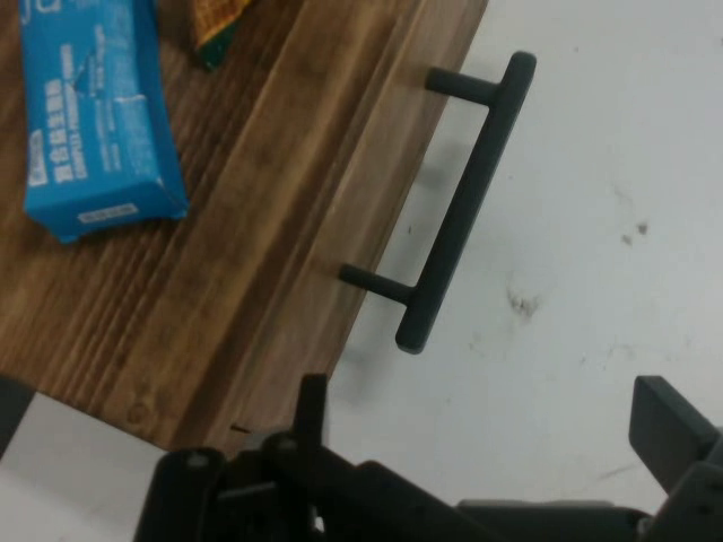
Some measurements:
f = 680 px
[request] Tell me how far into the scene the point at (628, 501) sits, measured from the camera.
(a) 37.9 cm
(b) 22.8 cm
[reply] a
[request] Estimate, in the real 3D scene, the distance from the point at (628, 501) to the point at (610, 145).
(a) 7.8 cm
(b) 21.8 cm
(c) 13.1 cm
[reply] b
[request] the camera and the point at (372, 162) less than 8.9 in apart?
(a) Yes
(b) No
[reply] b
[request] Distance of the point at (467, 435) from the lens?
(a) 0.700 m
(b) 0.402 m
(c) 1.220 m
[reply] b
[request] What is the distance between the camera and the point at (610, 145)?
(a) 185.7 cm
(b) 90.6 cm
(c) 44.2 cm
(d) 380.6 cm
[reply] c
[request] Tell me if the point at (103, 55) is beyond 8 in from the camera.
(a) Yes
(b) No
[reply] a
